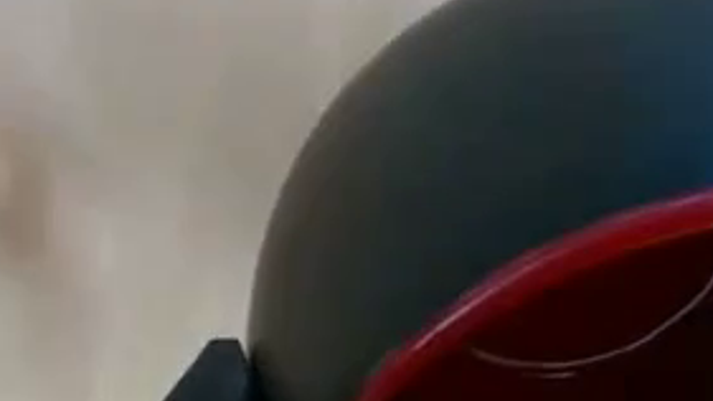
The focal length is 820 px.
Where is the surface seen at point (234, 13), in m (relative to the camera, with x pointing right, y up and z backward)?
(-0.030, 0.045, -0.198)

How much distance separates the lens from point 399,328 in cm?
7.6

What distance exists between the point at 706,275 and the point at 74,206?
0.137 m

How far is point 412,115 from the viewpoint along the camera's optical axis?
0.299ft

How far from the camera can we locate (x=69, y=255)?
0.201 metres

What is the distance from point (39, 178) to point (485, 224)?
14.7 cm

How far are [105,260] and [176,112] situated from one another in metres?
0.042

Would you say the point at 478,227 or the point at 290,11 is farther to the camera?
the point at 290,11

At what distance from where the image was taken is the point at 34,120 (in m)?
0.190

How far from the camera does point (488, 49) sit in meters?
0.093

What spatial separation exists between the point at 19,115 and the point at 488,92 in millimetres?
138

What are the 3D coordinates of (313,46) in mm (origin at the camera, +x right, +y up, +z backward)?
(-11, 38, -207)

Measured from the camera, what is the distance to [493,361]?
147 mm

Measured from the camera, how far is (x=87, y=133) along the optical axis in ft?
0.639

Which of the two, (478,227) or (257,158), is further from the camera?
(257,158)

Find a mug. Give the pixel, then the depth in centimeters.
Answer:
(559,143), 7.9 centimeters

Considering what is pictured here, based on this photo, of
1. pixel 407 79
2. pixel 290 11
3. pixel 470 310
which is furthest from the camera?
pixel 290 11

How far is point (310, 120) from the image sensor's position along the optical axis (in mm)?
211
